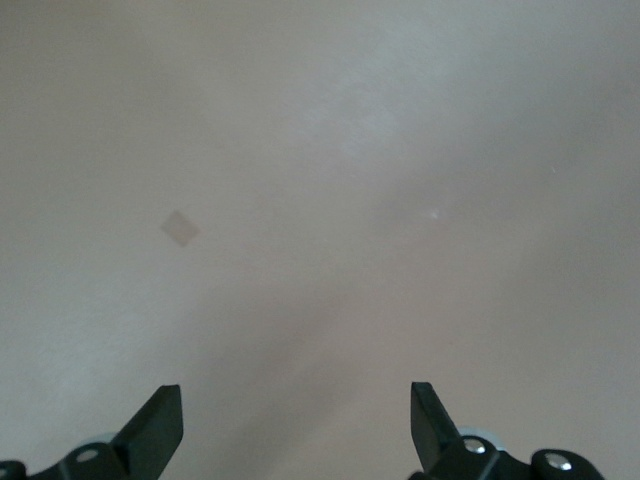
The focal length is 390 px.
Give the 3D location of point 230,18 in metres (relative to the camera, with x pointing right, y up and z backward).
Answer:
(-0.085, 0.206, -0.351)

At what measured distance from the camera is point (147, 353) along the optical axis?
14.67 inches

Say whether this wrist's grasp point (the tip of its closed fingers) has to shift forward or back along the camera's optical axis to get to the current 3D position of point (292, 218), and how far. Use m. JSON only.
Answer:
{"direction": "forward", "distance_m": 0.207}

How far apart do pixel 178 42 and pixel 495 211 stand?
13.40 inches

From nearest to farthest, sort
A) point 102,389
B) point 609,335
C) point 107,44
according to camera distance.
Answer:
point 107,44
point 102,389
point 609,335

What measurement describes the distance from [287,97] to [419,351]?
280 millimetres

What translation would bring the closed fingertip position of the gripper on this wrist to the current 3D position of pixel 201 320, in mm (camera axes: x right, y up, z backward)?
(-107, -11, -209)

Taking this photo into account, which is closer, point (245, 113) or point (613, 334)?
point (245, 113)

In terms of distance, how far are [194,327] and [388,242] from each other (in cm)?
20.5

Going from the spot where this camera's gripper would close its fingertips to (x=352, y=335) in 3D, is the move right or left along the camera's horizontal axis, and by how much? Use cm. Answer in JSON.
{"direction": "right", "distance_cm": 4.0}

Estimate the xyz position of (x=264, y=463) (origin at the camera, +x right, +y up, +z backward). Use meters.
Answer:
(-0.060, -0.223, -0.391)

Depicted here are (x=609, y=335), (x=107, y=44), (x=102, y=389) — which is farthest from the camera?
(x=609, y=335)

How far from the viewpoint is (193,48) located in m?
0.351

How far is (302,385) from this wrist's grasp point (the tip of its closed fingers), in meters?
0.236

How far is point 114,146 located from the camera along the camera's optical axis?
35.3 centimetres

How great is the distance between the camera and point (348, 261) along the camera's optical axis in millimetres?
379

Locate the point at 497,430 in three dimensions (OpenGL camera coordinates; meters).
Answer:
(0.184, -0.197, -0.406)

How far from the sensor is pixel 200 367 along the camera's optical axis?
37.8 centimetres

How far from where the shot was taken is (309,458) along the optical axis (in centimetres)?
39.4

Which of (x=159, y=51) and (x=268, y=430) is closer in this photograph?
(x=159, y=51)

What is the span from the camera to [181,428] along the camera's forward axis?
0.149 m

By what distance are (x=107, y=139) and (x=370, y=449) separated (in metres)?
0.397

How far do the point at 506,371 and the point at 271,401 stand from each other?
244mm

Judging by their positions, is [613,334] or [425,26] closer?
[425,26]

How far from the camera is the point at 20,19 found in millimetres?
339

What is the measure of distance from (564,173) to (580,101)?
72mm

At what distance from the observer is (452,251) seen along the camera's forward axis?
1.264 feet
